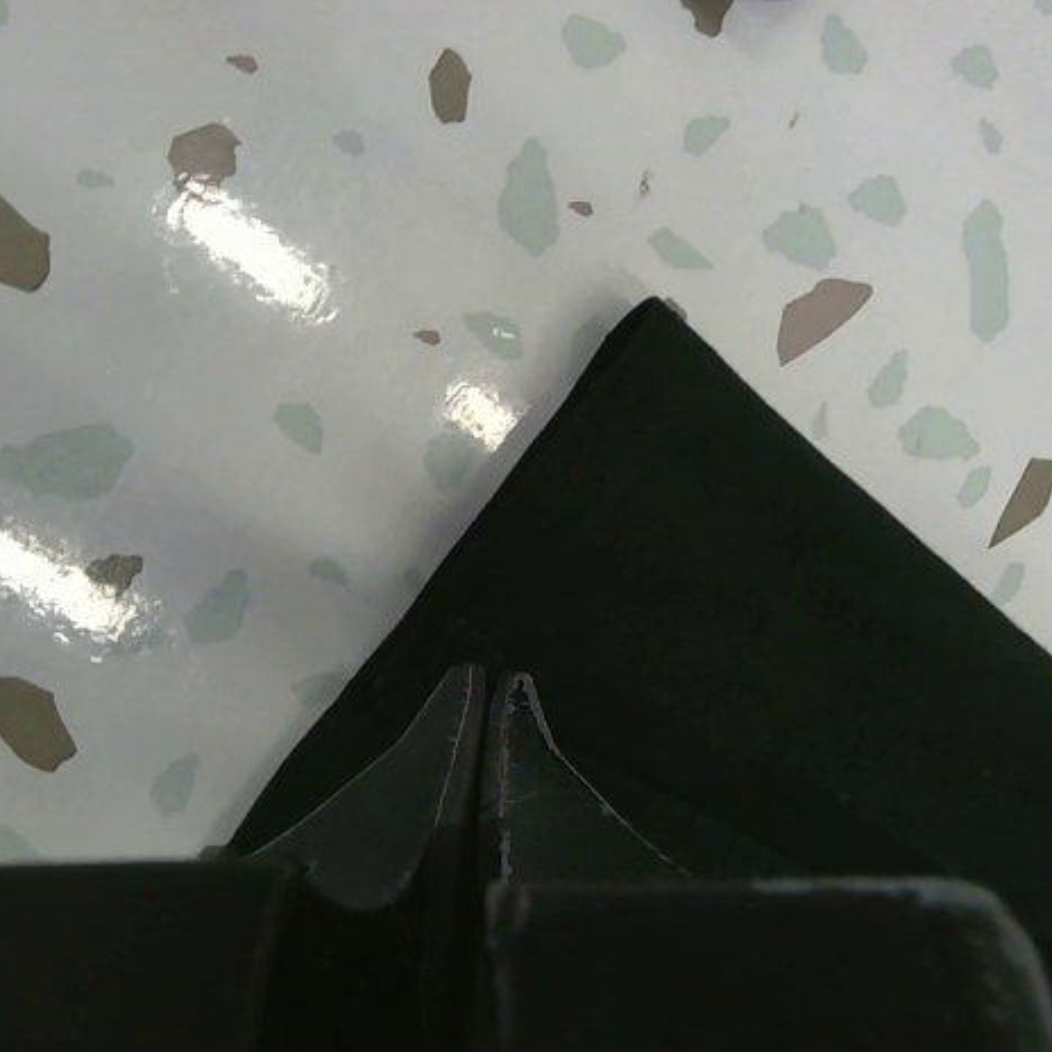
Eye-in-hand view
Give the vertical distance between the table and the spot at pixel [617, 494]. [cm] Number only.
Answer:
0.0
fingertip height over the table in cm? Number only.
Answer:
4.4
